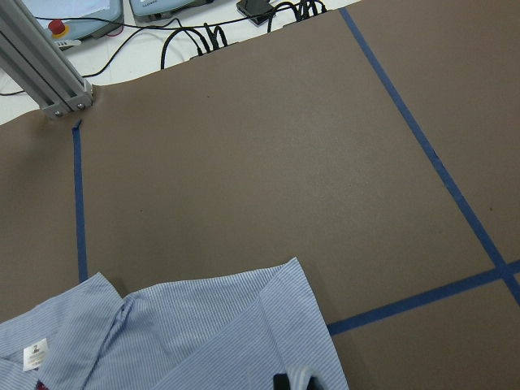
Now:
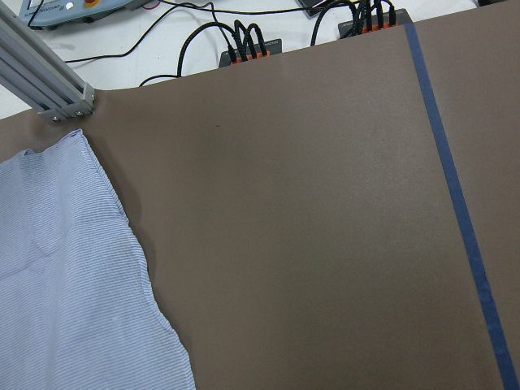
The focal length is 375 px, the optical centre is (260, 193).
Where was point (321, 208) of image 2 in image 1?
[307, 136]
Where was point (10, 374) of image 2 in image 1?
[56, 322]
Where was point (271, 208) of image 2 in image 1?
[267, 144]
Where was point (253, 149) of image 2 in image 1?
[242, 107]
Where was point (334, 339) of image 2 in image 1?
[339, 221]
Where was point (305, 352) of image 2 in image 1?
[319, 235]
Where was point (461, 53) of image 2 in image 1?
[384, 21]
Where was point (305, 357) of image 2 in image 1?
[320, 239]
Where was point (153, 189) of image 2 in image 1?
[162, 152]
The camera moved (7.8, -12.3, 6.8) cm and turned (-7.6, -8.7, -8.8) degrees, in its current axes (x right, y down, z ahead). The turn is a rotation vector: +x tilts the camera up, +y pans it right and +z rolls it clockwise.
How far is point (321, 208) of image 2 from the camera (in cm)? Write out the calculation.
In image 1: (307, 136)
Lens distortion: small
With the camera's turn undone = (307, 136) rotated by (7.6, 8.7, 8.8) degrees = (381, 94)
Shift in y = 94 - 208 = -114 px
Pixels from centre = 94 - 193 = -99 px
Depth = (focal length · move down - pixels from centre · move ahead) / shift = (375 · (-12.3) - (-99) · 6.8) / (-114) = (-4612.5 - (-673.2)) / (-114) = -3939.3 / (-114) = 34.6 cm
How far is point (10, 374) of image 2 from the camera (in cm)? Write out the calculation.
In image 1: (56, 322)
Lens distortion: small
With the camera's turn undone = (56, 322) rotated by (7.6, 8.7, 8.8) degrees = (118, 237)
Shift in y = 237 - 374 = -137 px
Pixels from centre = 237 - 193 = 44 px
Depth = (focal length · move down - pixels from centre · move ahead) / shift = (375 · (-12.3) - 44 · 6.8) / (-137) = (-4612.5 - 299.2) / (-137) = -4911.7 / (-137) = 35.9 cm
